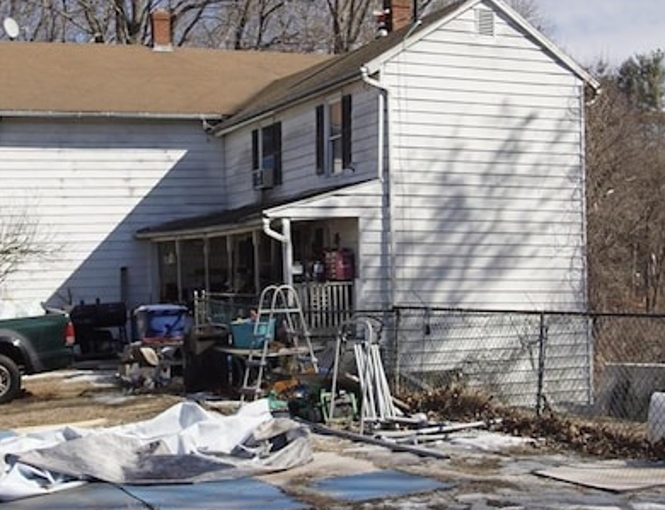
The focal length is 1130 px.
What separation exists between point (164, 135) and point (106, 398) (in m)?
9.88

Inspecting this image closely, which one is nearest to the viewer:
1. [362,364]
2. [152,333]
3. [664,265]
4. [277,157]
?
[362,364]

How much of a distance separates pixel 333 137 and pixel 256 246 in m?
2.44

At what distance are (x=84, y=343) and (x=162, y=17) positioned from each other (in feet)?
30.4

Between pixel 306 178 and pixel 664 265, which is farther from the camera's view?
pixel 664 265

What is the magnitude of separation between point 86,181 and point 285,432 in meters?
14.5

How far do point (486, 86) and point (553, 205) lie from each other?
8.35 feet

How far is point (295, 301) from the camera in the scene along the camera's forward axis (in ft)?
49.2

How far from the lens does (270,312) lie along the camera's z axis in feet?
46.3

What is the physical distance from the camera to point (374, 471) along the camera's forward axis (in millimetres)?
9442

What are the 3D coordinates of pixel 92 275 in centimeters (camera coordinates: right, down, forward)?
(-500, 42, 2370)

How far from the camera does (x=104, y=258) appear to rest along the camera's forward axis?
23808 mm

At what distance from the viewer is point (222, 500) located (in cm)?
845

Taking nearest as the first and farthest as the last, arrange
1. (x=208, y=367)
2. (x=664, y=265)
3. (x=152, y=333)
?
(x=208, y=367), (x=152, y=333), (x=664, y=265)

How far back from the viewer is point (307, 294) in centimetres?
1820

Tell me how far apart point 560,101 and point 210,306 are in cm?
731

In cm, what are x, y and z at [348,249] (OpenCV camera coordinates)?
(27, -9, 1884)

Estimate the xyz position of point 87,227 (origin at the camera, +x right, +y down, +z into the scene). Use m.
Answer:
(-5.09, -0.57, 23.62)

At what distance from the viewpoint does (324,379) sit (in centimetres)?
1251

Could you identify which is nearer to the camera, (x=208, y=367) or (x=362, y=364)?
(x=362, y=364)

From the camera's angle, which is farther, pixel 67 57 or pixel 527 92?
pixel 67 57

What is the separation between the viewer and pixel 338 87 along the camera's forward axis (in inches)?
771

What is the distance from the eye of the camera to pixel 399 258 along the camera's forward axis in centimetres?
1893
